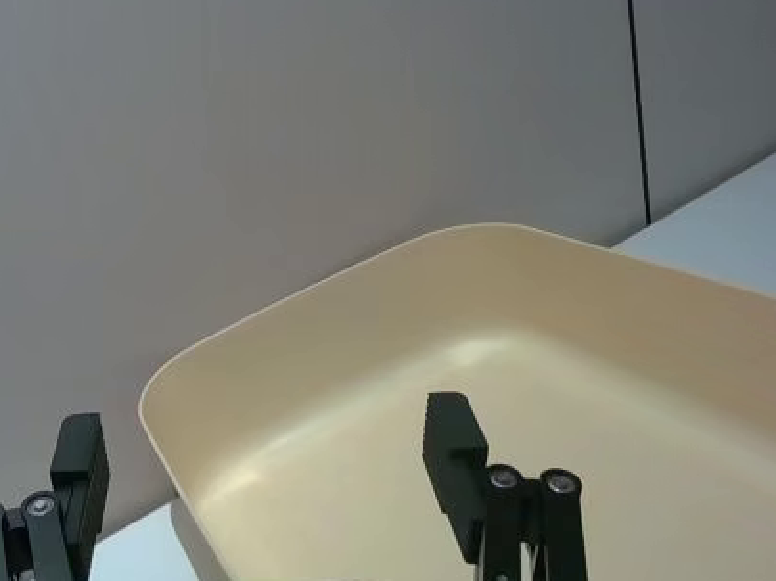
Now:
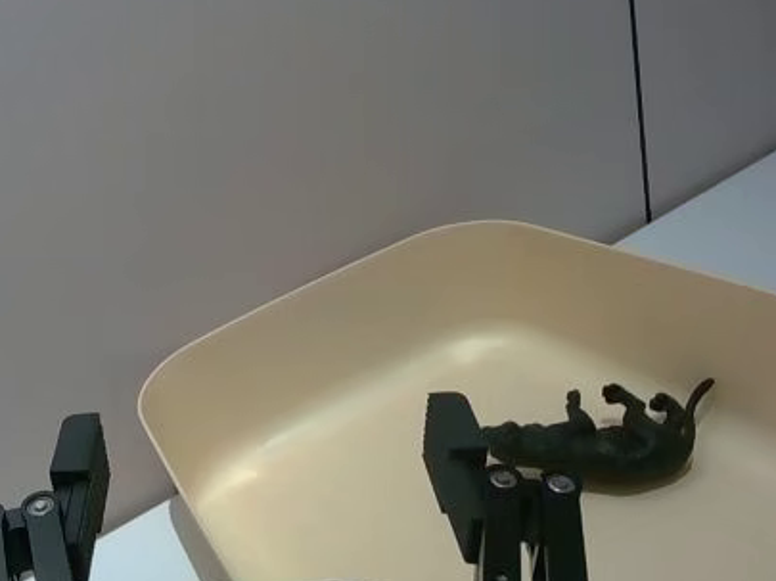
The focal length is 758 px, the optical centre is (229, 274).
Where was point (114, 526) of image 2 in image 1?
[114, 528]
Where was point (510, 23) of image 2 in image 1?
[509, 28]
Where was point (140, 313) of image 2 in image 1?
[141, 316]
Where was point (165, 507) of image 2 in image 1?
[166, 509]
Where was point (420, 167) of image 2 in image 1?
[420, 171]
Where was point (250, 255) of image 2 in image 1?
[250, 259]
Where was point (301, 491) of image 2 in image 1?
[302, 493]
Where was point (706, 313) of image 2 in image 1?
[704, 315]
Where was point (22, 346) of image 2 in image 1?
[23, 348]
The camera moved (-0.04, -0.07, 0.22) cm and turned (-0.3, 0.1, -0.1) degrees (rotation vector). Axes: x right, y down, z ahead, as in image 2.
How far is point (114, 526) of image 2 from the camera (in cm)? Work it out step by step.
Same point in image 1: (114, 528)
Lens distortion: small
Without the rotation = (114, 528) rotated by (0.3, -0.1, 0.1) degrees = (112, 523)
Parallax in y = 523 − 526 = -3 px, too small to triangulate
Depth by eye ≈ 41.3 cm
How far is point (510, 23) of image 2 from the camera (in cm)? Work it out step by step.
Same point in image 1: (509, 28)
Lens distortion: small
Without the rotation = (509, 28) rotated by (0.3, -0.1, 0.1) degrees = (508, 24)
Parallax in x = 508 − 510 = -2 px, too small to triangulate
Depth by eye ≈ 44.5 cm
